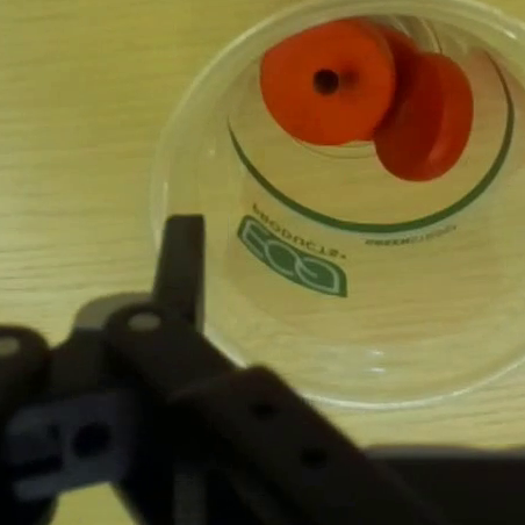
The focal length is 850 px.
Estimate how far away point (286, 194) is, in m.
0.289
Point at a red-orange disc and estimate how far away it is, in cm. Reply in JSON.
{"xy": [421, 138], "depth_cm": 24.1}
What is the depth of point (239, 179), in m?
0.283
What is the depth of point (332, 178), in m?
0.287
